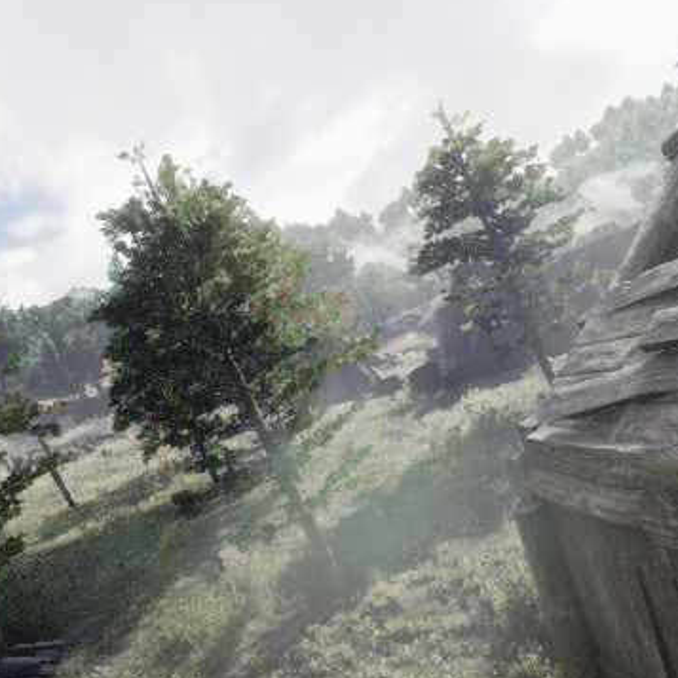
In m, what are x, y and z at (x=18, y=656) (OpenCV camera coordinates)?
(-7.77, 7.71, 14.56)

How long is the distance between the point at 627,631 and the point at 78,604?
15723mm

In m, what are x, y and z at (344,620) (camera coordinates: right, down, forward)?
(0.11, 5.35, 11.39)

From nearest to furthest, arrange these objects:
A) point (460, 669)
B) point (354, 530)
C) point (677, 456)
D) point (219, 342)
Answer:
point (677, 456) → point (460, 669) → point (219, 342) → point (354, 530)

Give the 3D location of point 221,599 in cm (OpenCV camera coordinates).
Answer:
(-258, 574, 1320)

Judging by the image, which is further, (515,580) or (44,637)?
(44,637)

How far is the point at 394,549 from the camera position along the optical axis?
13.3 m

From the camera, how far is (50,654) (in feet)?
47.6

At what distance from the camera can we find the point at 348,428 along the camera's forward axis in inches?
1115

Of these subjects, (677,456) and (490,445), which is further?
(490,445)

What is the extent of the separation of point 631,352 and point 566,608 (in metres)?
3.30

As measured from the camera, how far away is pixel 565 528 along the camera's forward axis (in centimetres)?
705

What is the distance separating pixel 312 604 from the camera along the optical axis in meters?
12.2

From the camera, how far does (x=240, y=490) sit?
1183cm

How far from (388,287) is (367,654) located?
53392 mm

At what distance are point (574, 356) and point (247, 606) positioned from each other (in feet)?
30.6

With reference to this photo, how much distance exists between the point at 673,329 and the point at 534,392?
1909cm

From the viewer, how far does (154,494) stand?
90.6 feet

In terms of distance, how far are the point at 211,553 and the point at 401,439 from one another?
30.9 feet

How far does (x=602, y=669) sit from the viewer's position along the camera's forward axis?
721 cm

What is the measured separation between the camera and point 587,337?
25.3 feet

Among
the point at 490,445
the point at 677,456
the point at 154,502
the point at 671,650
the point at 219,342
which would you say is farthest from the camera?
the point at 154,502

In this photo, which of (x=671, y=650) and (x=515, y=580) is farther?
(x=515, y=580)
